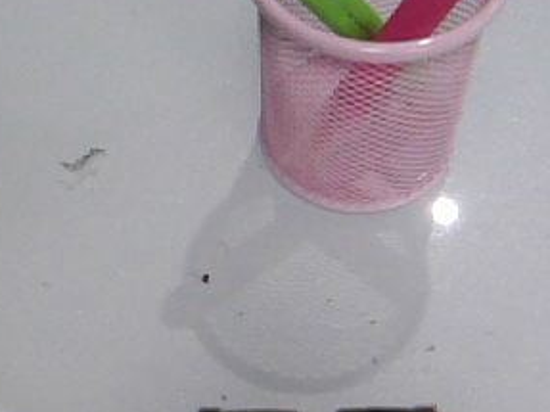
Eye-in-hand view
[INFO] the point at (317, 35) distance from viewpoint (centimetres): 29.4
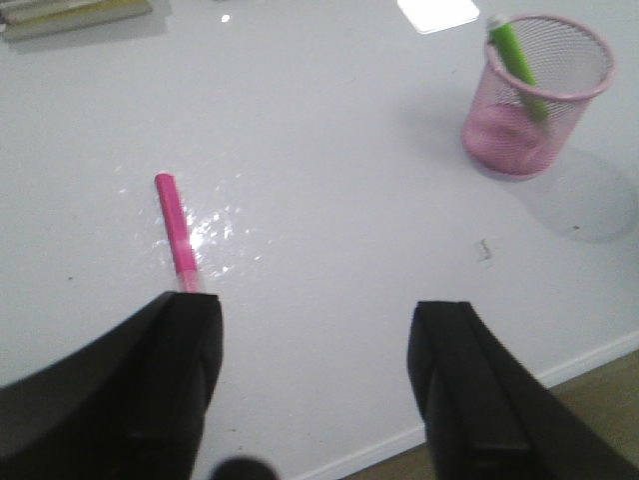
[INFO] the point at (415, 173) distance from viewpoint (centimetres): 41.4
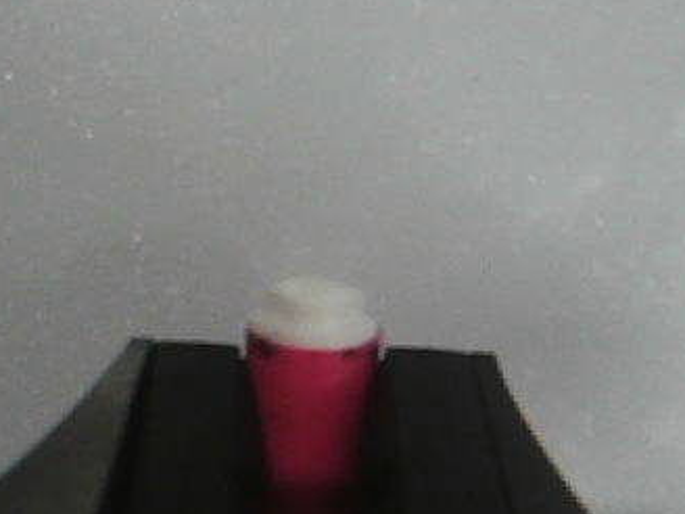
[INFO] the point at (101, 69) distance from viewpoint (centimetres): 12.7
